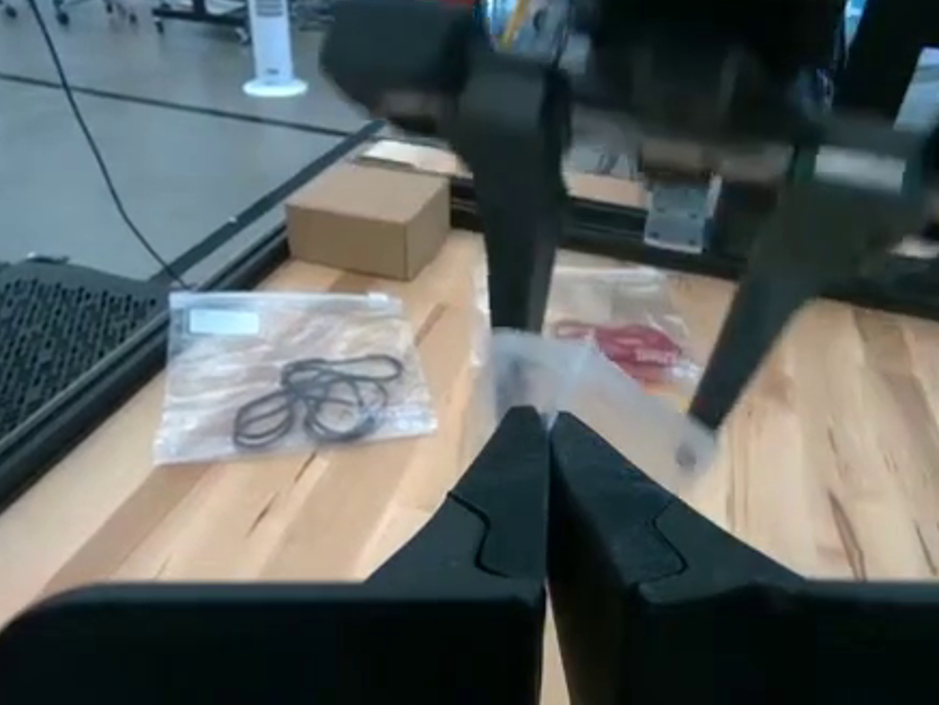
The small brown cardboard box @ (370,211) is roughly 14 cm across.
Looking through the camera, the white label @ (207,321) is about 47 cm away.
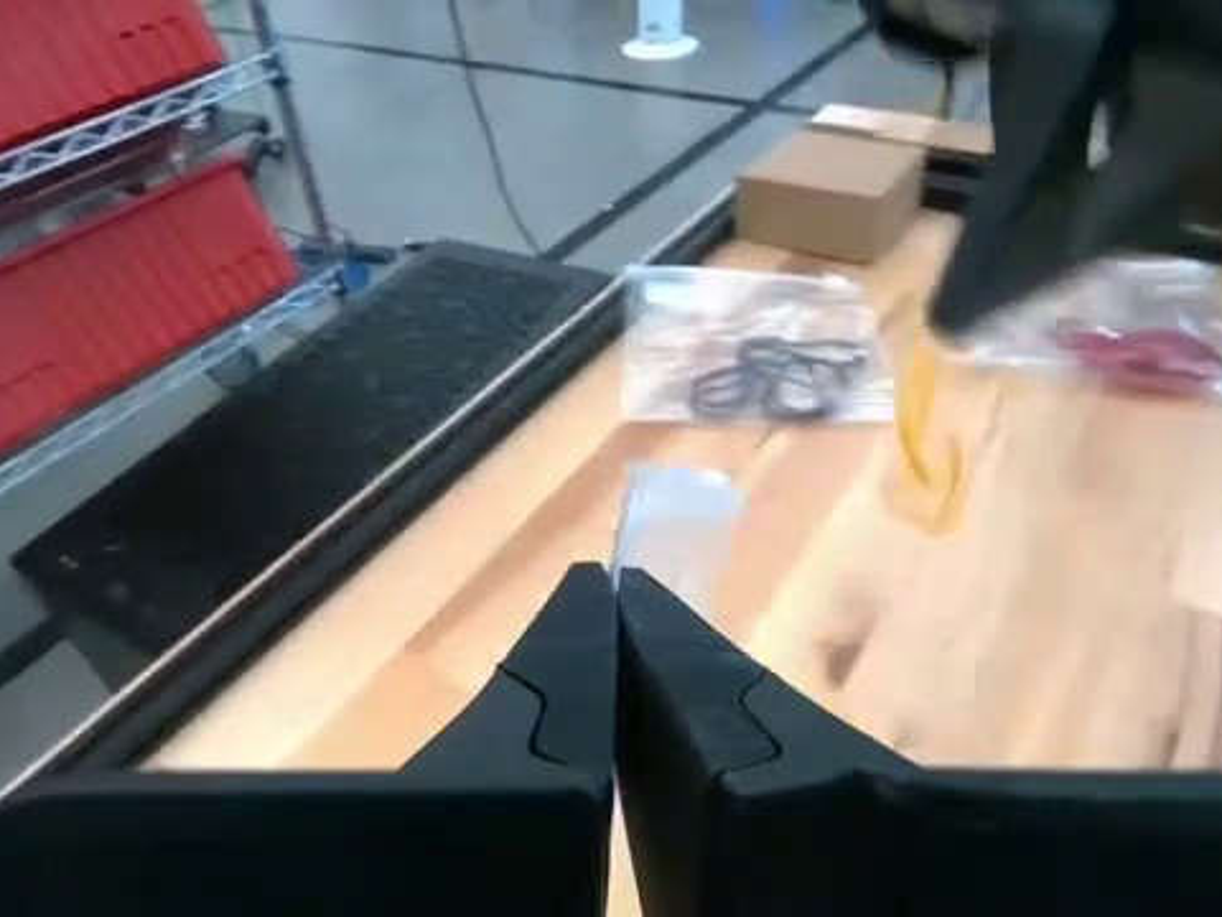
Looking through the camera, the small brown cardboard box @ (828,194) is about 58 cm away.
